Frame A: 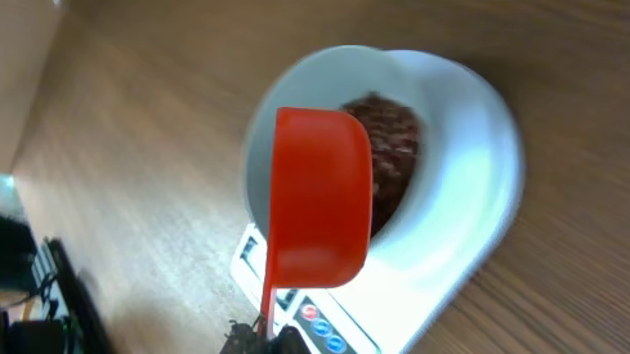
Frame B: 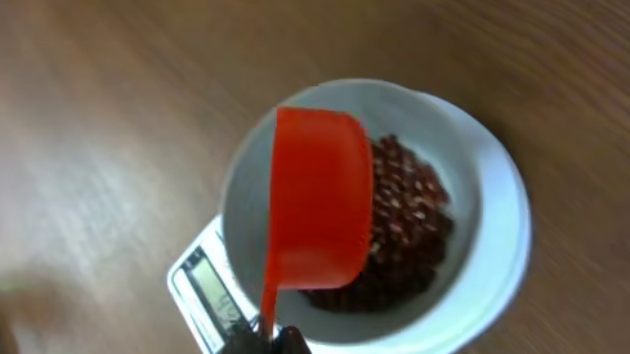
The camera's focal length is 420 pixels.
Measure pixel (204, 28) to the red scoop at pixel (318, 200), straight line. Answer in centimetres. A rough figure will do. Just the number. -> 31
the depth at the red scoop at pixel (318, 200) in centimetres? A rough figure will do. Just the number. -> 10
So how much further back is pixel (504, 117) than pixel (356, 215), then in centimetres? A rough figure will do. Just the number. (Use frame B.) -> 15
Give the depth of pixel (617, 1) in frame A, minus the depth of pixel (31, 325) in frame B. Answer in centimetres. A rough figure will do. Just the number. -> -12
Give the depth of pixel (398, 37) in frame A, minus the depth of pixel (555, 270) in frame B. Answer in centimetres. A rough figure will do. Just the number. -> 9
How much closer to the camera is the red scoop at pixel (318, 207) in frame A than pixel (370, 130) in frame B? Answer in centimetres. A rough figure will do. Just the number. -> 13
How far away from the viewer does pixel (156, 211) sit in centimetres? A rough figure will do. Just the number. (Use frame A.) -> 47
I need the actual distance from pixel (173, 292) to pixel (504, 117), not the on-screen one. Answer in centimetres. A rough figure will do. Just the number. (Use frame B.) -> 25
